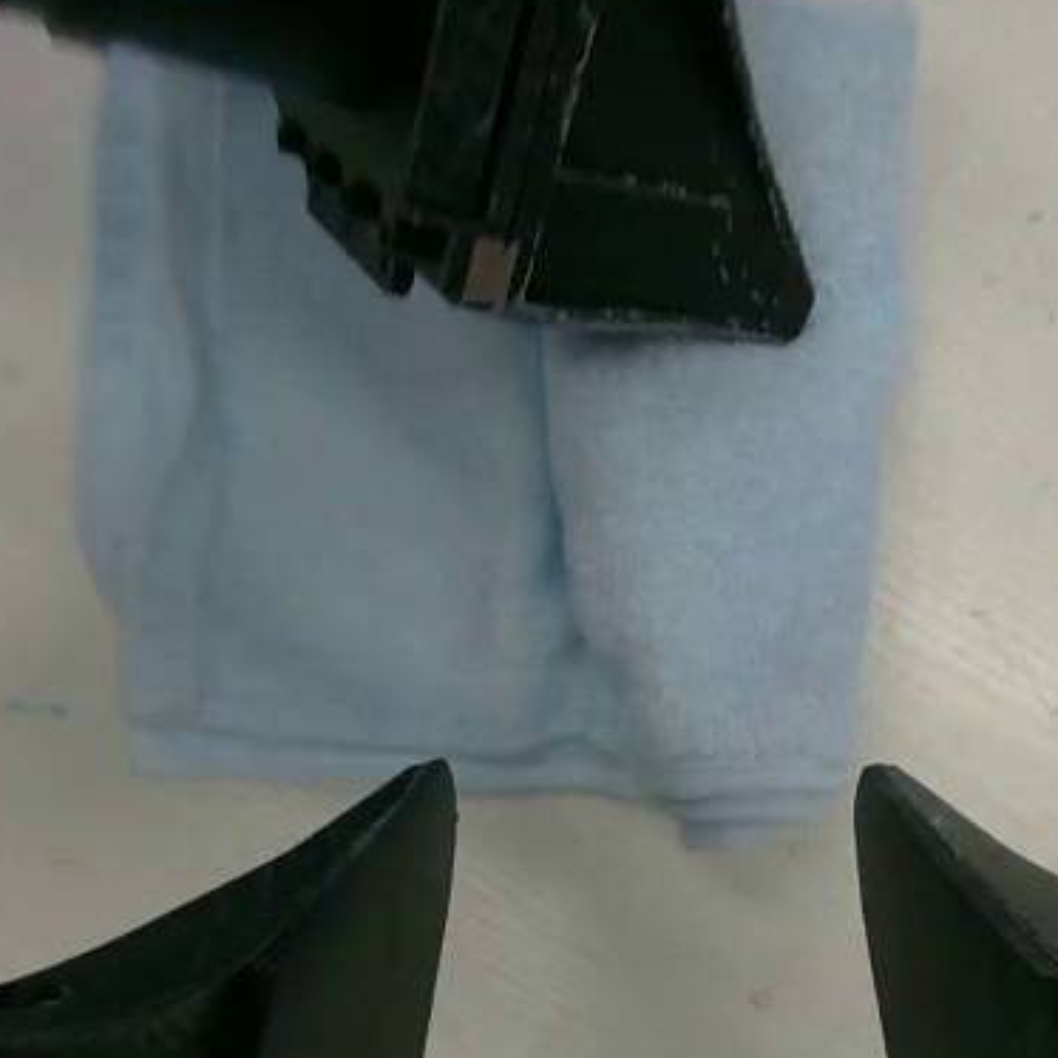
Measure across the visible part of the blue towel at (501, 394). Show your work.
True size ≈ 18.4 cm
Edge pixels: (89, 367), (882, 420)
Size in the image = √((882 − 89)² + (420 − 367)²) = 795 px
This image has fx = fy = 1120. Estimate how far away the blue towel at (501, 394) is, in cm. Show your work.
Depth = focal length × true size ÷ size in the image = 1120 × 18.4 ÷ 795 = 25.9 cm
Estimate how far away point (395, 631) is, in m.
0.260
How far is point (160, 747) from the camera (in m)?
0.259
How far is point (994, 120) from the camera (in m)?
0.266
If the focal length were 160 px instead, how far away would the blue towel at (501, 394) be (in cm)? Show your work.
Depth = focal length × true size ÷ size in the image = 160 × 18.4 ÷ 795 = 3.7 cm
